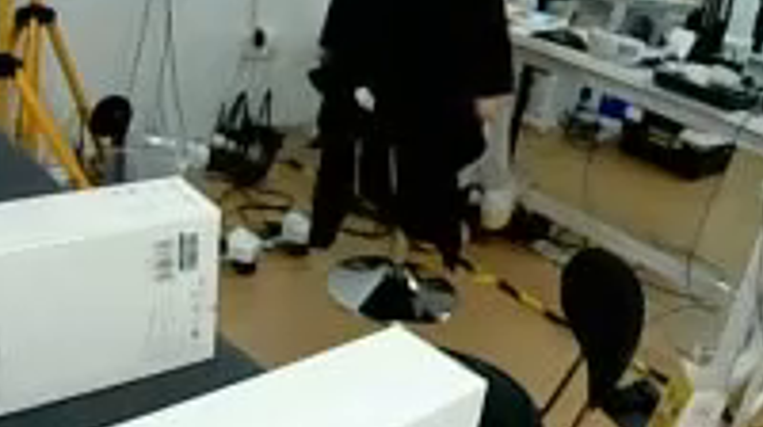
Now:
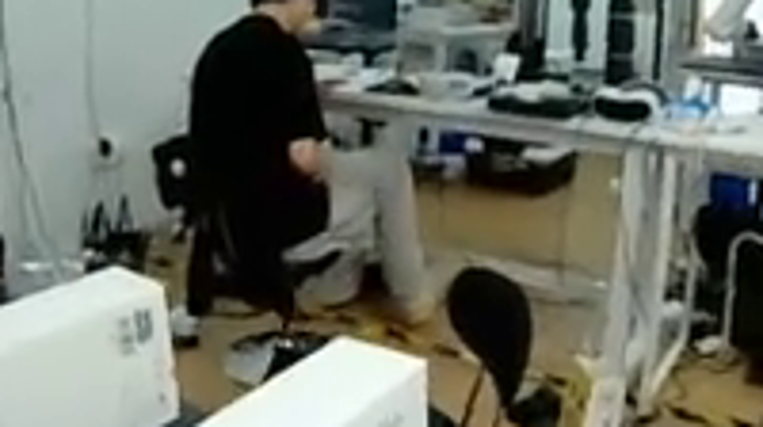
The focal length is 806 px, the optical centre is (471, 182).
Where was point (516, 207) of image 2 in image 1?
[664, 186]
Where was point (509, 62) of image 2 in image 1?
[684, 38]
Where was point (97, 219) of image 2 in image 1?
[236, 107]
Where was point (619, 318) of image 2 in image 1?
[738, 326]
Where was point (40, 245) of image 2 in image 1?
[170, 122]
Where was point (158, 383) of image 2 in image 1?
[194, 317]
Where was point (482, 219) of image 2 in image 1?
[626, 189]
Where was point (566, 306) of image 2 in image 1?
[686, 302]
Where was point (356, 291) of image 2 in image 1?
[479, 236]
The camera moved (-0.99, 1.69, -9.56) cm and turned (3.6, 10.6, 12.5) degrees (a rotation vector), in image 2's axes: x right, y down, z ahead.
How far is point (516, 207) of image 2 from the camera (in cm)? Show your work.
Same point in image 1: (664, 186)
Lens distortion: small
Without the rotation = (664, 186) rotated by (-3.6, -10.6, -12.5) degrees = (514, 211)
Shift in y = 211 − 207 = 4 px, too small to triangulate
Depth ≈ 399.8 cm
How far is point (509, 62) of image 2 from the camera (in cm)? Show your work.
Same point in image 1: (684, 38)
Lens distortion: too large to triangulate
Depth ≈ 235.8 cm
